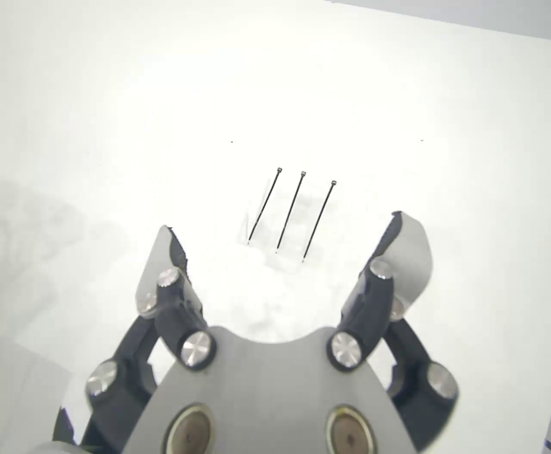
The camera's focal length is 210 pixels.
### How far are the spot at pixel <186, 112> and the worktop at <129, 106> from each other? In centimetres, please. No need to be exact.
9 centimetres

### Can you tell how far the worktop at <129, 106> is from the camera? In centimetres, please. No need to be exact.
28 centimetres

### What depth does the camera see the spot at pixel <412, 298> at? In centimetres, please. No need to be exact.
7 centimetres

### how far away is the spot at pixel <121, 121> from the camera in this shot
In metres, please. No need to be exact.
0.28 metres

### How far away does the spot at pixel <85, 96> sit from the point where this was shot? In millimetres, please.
287 millimetres

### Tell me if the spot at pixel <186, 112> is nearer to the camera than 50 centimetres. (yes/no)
Yes

